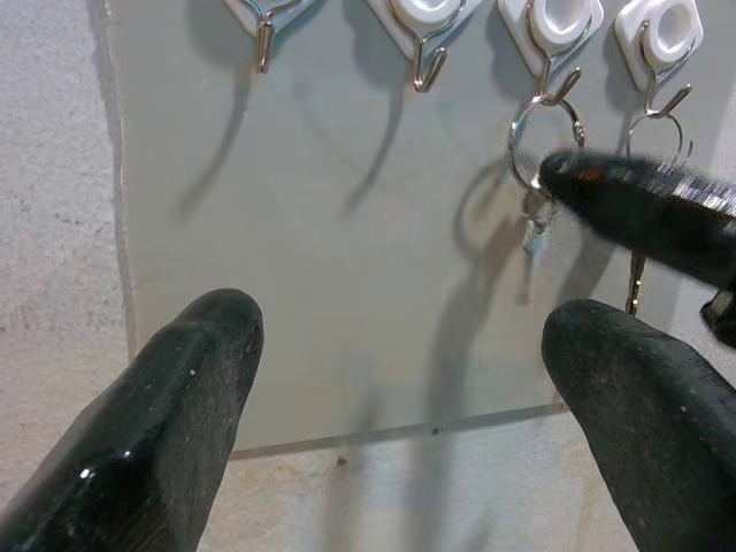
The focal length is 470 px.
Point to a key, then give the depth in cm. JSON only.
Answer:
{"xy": [653, 137], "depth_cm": 24.4}

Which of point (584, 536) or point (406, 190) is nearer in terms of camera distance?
point (406, 190)

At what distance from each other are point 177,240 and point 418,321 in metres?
0.117

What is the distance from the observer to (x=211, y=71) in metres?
0.176

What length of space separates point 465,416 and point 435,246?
0.340ft

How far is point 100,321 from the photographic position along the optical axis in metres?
0.193

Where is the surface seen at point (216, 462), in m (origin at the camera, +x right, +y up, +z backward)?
(-0.026, -0.032, -0.078)

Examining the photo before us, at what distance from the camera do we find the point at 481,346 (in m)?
0.251

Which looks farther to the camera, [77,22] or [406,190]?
[406,190]

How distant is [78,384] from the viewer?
0.647ft

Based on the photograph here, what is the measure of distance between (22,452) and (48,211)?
0.345ft

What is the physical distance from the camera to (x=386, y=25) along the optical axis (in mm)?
188

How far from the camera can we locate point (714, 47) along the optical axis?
239 millimetres

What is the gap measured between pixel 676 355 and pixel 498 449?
23.0 cm

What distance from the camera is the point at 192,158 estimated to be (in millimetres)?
184

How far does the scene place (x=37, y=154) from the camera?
17.0 centimetres

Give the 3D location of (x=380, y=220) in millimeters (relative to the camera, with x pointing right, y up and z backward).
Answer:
(4, 23, -213)
